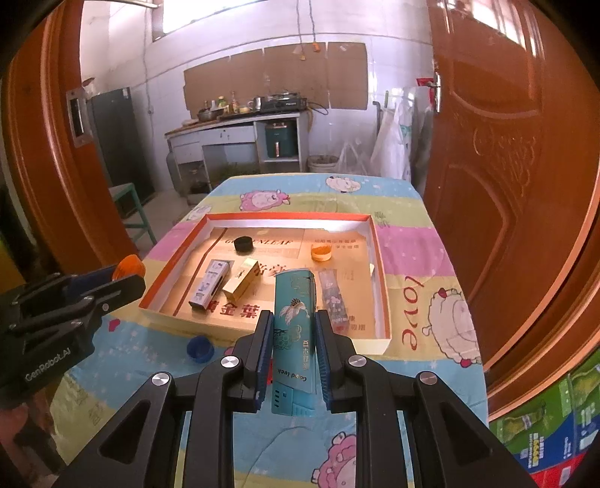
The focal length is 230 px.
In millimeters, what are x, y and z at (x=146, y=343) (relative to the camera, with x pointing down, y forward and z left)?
(110, 237, 191)

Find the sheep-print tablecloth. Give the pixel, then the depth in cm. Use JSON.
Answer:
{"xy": [419, 243], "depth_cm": 35.2}

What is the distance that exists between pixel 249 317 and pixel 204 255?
0.150m

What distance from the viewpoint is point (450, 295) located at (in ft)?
0.859

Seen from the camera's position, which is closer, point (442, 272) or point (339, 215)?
point (442, 272)

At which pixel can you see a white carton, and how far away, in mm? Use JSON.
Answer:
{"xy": [209, 283], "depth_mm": 294}

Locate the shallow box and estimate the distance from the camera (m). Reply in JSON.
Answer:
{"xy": [379, 263], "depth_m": 0.283}

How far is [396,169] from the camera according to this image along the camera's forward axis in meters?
1.264

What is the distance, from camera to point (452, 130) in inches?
24.29

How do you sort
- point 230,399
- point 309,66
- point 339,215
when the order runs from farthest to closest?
point 309,66
point 339,215
point 230,399

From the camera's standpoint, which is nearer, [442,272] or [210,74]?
[442,272]

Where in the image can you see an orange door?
(506,151)

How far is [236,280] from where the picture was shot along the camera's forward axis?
28.7cm

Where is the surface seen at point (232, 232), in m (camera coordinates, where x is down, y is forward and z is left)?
(-0.045, 0.409, 0.115)

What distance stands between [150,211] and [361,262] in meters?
2.503

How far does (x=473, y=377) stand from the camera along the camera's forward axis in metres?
0.170

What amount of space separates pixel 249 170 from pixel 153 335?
6.038 feet

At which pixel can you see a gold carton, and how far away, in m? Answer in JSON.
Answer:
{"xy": [242, 280], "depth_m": 0.288}

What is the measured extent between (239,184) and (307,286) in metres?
0.557

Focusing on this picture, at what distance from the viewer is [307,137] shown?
5.847 ft

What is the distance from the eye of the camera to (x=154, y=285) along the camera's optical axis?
0.278 m

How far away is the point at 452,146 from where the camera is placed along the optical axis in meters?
0.638
